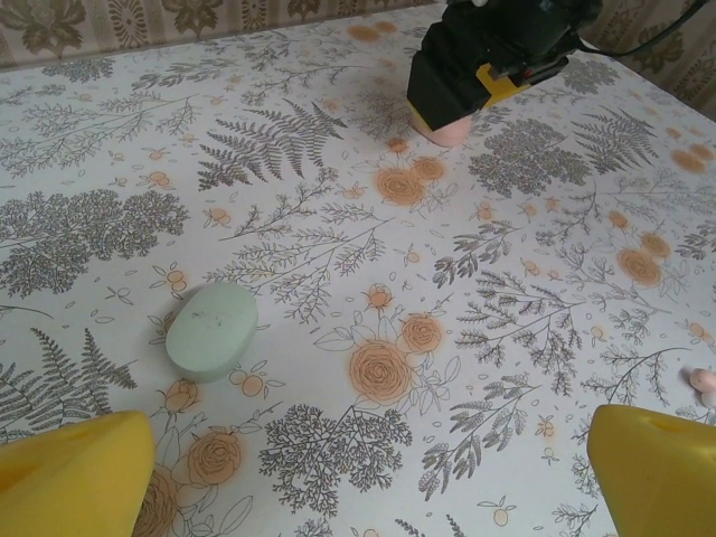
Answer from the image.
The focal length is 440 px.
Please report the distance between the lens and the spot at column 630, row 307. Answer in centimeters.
34.7cm
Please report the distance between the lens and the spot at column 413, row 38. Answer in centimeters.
55.0cm
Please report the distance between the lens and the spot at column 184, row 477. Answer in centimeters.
22.0cm
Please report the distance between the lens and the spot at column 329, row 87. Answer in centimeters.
45.0cm
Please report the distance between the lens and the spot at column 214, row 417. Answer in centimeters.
23.9cm
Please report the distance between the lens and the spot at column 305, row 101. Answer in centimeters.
42.9cm
